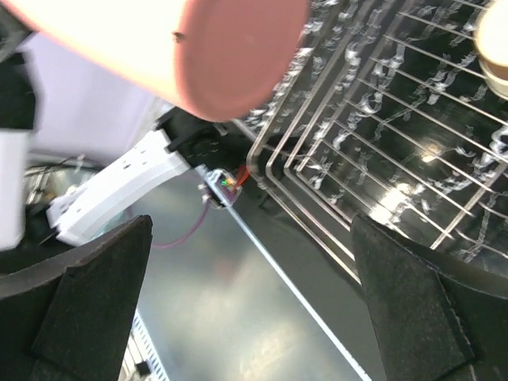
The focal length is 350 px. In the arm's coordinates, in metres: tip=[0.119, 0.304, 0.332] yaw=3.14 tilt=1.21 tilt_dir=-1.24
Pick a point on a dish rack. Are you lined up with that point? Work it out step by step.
Dish rack: pixel (398, 136)
Going straight down, the gripper lands at: (444, 238)
Gap right in the picture ≈ -0.037 m
Gap up in the picture ≈ 0.124 m
Picture right, in the arm's axes = (cos(yaw), sin(yaw)) = (cos(3.14), sin(3.14)) = (-1.000, 0.002)
Picture up, in the arm's axes = (-sin(yaw), cos(yaw)) = (-0.002, -1.000)
Move = gap right × picture right + gap up × picture up = -0.037 × (-1.000, 0.002) + 0.124 × (-0.002, -1.000) = (0.037, -0.124) m
New position = tip + move = (0.119, 0.304) + (0.037, -0.124) = (0.156, 0.180) m
Distance to move = √(0.037² + (-0.124)²) = 0.129 m
Lined up (within 0.02 m)? 0.129 ≥ 0.02, so no
